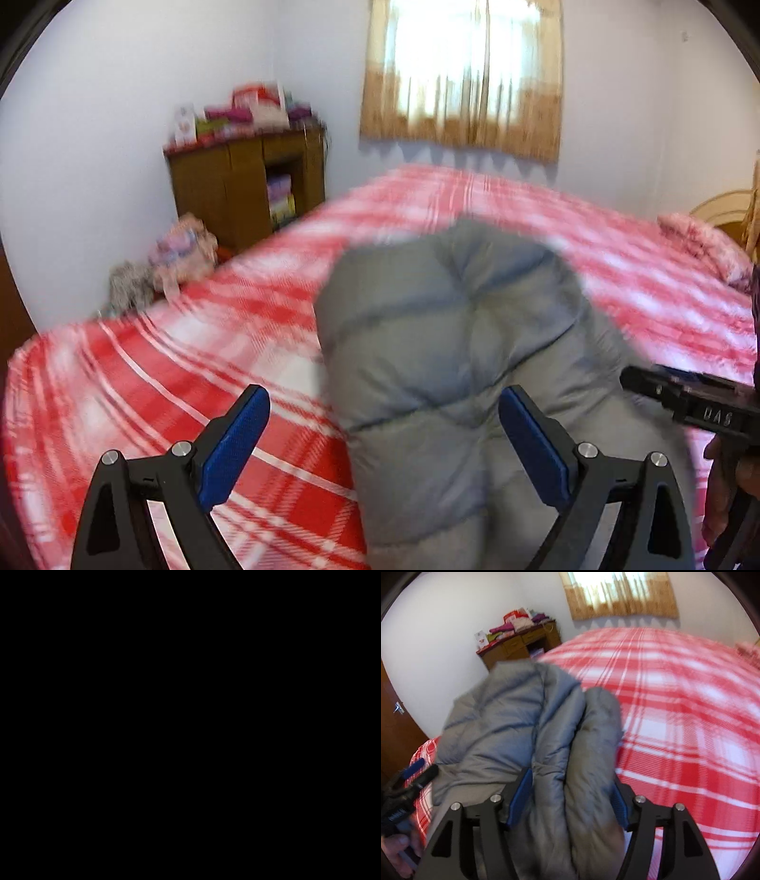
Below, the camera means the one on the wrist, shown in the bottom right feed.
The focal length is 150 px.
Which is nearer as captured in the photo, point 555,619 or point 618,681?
point 618,681

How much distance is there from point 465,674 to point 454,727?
1707 millimetres

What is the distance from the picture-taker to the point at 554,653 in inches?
23.62

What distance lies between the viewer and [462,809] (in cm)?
6.1

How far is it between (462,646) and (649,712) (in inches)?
79.16

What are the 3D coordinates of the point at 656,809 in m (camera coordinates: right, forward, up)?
(0.054, 0.064, -0.044)

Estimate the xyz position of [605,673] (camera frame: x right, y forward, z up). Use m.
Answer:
(0.102, 0.323, 0.150)

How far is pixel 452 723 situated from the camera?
215 millimetres

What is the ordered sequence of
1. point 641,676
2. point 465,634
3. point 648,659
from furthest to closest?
point 465,634
point 648,659
point 641,676

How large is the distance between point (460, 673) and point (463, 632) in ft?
1.873

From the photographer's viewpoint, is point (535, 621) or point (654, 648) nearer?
point (654, 648)

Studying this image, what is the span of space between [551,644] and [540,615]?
0.508 metres

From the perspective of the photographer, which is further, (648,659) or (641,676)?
(648,659)

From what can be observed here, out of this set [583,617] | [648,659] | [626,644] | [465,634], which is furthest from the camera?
[583,617]

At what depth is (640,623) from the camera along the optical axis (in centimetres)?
121.1

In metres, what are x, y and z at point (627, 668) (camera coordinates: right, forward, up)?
(0.161, 0.314, 0.166)

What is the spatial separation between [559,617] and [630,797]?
7.526 ft

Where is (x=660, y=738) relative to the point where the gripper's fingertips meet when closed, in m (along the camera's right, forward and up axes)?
(0.123, 0.027, 0.032)

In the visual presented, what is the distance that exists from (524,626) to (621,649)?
1608 mm

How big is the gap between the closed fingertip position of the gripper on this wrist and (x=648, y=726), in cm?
13.4

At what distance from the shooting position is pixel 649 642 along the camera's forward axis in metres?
0.455

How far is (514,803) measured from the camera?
2.97 inches

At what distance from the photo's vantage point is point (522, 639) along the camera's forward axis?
4.643ft

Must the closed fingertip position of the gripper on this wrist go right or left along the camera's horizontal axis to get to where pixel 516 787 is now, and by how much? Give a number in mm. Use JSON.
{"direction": "left", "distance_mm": 33}

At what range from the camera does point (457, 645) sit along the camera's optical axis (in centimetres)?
114.5

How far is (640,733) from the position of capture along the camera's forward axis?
17.2 centimetres

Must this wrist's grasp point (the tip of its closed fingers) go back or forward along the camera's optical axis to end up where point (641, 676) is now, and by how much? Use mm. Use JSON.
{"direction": "forward", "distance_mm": 144}
